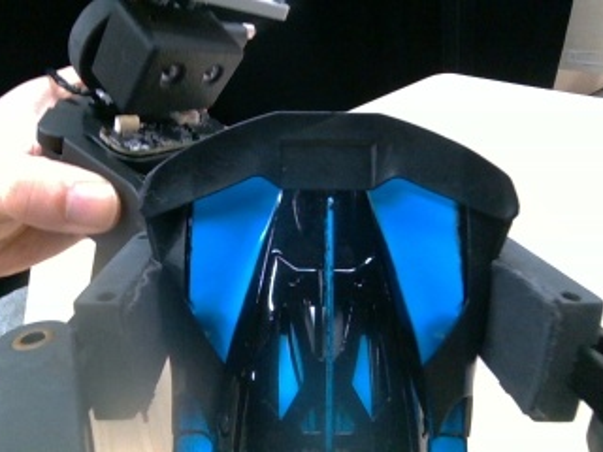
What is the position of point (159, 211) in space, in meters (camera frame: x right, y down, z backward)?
(-0.026, -0.003, -0.072)

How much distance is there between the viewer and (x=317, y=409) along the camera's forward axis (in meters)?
0.079

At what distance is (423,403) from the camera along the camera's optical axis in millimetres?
78

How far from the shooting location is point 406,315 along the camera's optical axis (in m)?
0.075

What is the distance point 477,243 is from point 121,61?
10.8cm

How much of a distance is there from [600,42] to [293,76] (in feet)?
3.182

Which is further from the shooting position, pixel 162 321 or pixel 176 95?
pixel 176 95

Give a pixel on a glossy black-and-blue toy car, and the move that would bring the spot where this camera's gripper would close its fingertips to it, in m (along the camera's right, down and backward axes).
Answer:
(323, 274), offset (0.002, 0.002, 0.037)

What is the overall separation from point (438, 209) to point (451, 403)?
0.036 metres

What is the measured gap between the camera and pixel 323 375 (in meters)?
0.078

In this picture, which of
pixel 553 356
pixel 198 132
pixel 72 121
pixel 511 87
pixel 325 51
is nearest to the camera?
pixel 553 356

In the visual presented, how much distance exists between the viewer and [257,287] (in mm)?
75

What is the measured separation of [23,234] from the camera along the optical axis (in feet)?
0.529

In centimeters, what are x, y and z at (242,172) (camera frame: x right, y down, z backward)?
(-1.0, -0.9, -7.1)

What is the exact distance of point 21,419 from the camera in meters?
0.046

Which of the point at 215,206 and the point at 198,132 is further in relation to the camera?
the point at 198,132

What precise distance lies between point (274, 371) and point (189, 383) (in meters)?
0.016

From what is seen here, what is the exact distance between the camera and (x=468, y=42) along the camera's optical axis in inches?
49.13
